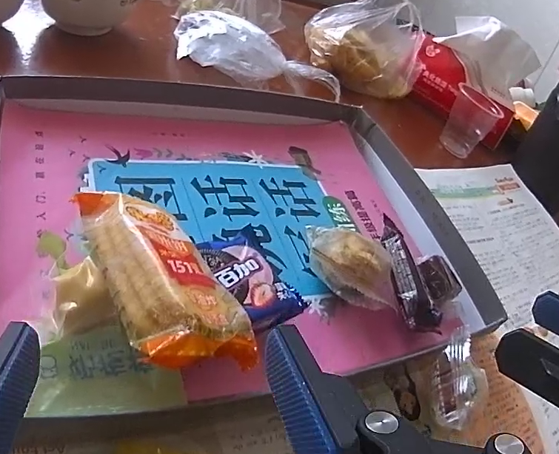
### Can you tell how far the spot at pixel 163,293 is from the camera? Use cm.
approx. 15.9 centimetres

### Depth estimate for the spot at pixel 509,412, please. Use cm.
approx. 27.8 centimetres

### Which is further off, the spot at pixel 498,414 or the spot at pixel 428,24?
the spot at pixel 428,24

### Which lies at a shorter distance from the camera: the spot at pixel 451,416 or the spot at pixel 337,295?
the spot at pixel 451,416

